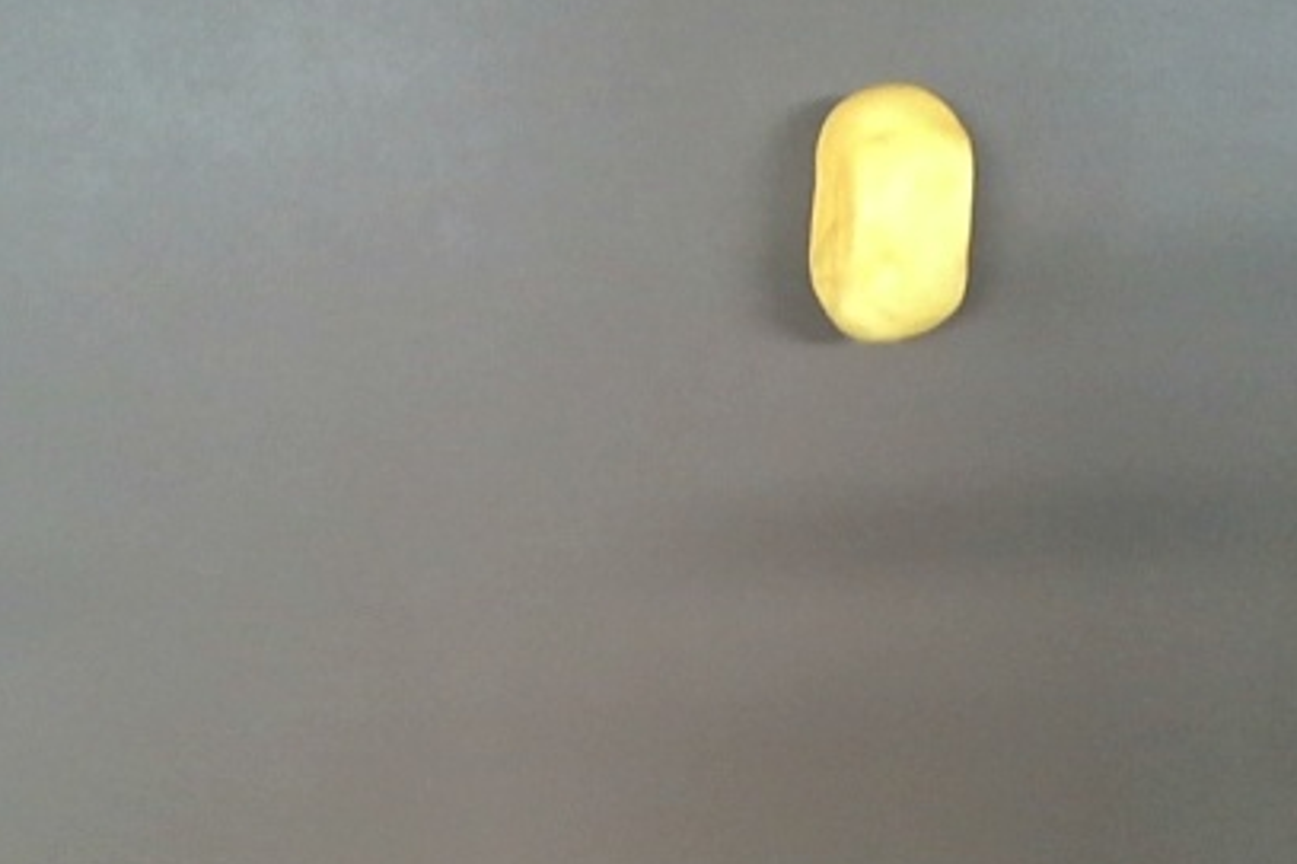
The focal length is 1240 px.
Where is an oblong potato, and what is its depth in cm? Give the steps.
Position in the image: (893, 212)
Opposite edges: (892, 84), (892, 342)
Size in pixels = 342 − 84 = 258 px
True size ≈ 9.2 cm
Depth = focal length × true size / size in pixels = 1240 × 9.2 / 258 = 44.2 cm
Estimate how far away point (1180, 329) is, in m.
0.496
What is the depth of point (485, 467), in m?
0.524
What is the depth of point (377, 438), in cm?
52.2
